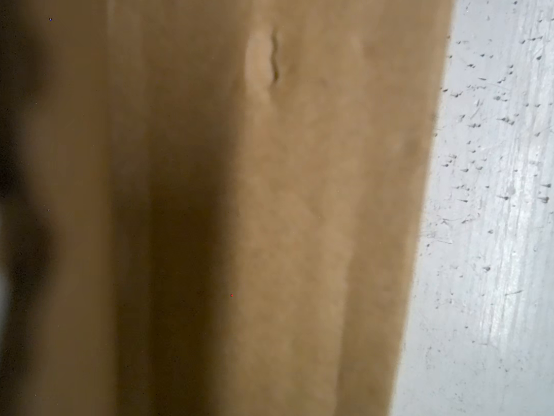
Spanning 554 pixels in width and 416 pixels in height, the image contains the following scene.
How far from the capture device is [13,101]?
0.24 m

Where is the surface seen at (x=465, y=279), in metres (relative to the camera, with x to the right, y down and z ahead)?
(0.104, 0.038, 0.207)

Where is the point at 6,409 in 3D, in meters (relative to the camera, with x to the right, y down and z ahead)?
(-0.253, 0.176, 0.287)

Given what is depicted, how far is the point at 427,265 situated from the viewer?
20.9 centimetres

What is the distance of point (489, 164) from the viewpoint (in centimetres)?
19.7

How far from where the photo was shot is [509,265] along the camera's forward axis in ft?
0.67

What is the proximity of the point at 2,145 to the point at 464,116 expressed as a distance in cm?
32.2

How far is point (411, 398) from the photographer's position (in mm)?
222

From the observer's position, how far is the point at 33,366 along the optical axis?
0.906 feet

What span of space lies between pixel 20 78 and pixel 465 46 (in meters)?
0.29

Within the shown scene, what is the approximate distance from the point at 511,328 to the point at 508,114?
0.358 feet

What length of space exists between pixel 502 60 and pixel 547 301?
12.1cm

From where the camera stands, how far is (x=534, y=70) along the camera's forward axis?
18.8cm

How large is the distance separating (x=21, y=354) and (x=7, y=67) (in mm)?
226

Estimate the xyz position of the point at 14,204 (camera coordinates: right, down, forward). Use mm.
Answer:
(-216, -2, 256)

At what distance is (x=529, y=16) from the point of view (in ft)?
0.61

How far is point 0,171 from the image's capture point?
25.3cm
